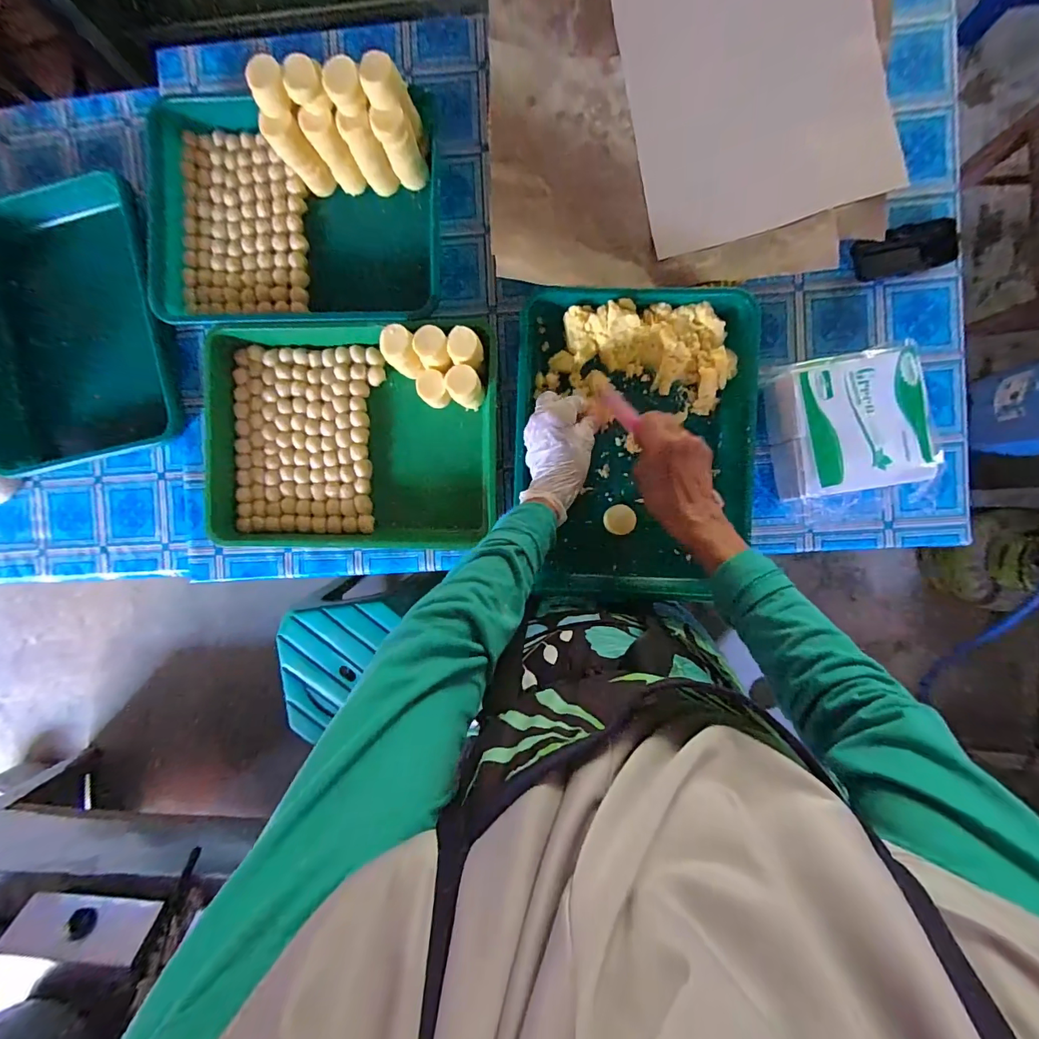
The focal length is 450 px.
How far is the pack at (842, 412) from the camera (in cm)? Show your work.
Edges: (767, 440), (930, 413)
True span ≈ 18.7 cm
Span in the image = sqrt((930 - 767)^2 + (440 - 413)^2) = 165 px
Depth = focal length * true span / span in the image = 450 * 18.7 / 165 = 51.0 cm
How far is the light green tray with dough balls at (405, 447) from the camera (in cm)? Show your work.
Edges: (203, 434), (496, 434)
True span ≈ 36.2 cm
Span in the image = 496 - 203 = 293 px
Depth = focal length * true span / span in the image = 450 * 36.2 / 293 = 55.6 cm
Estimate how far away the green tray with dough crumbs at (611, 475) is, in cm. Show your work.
Edges: (637, 290), (637, 597)
True span ≈ 36.9 cm
Span in the image = 597 - 290 = 307 px
Depth = focal length * true span / span in the image = 450 * 36.9 / 307 = 54.1 cm
